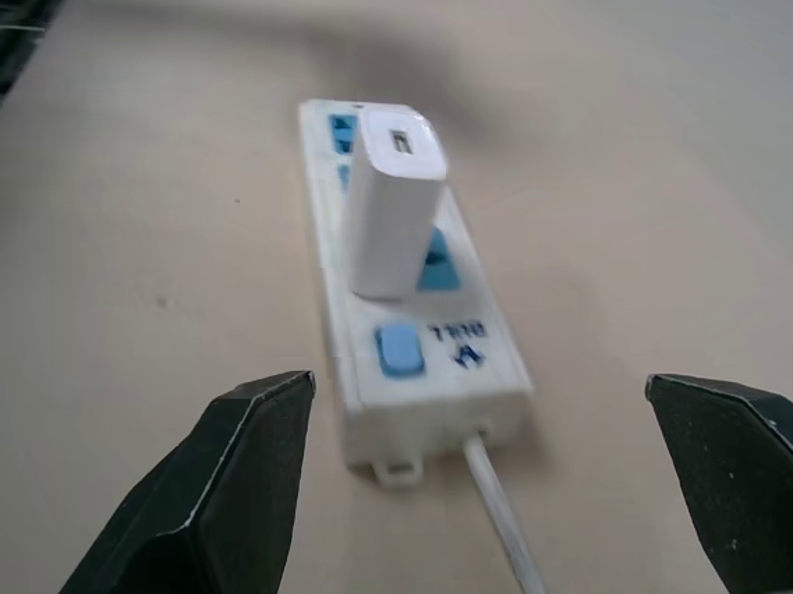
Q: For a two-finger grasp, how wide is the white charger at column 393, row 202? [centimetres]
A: 3 centimetres
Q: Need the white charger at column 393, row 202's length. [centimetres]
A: 6 centimetres
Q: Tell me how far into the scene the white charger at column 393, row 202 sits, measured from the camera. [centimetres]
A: 16 centimetres
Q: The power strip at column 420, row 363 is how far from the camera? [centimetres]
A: 17 centimetres
